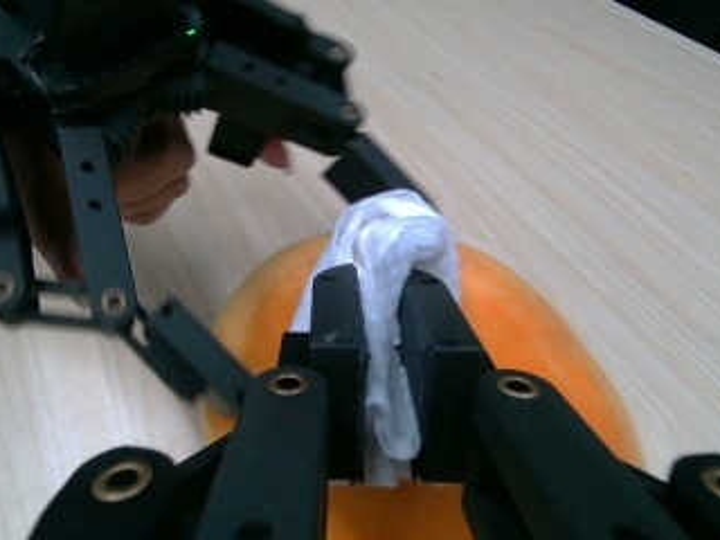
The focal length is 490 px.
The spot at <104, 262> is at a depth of 11.1 cm.
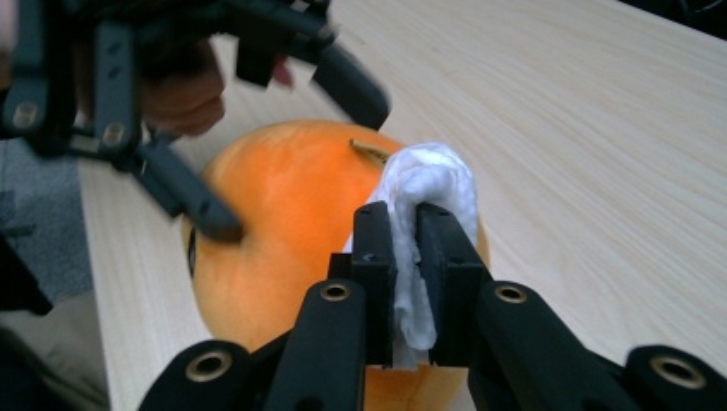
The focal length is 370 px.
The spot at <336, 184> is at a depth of 11.2 cm.
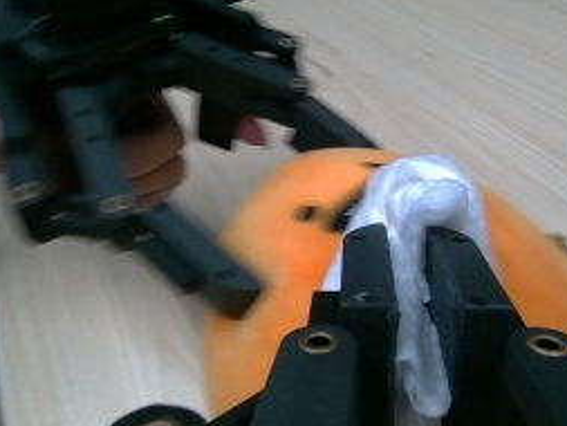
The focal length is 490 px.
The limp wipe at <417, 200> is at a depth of 9.2 cm.
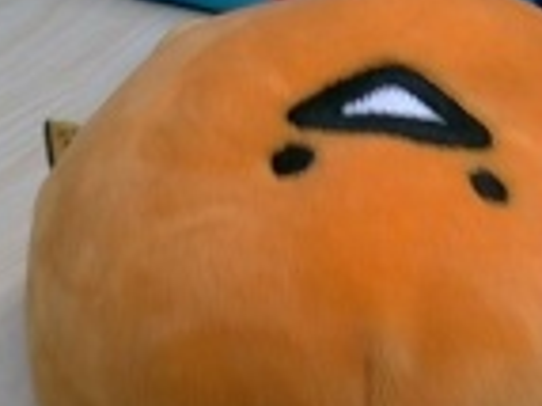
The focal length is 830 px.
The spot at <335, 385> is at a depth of 10.0 cm.
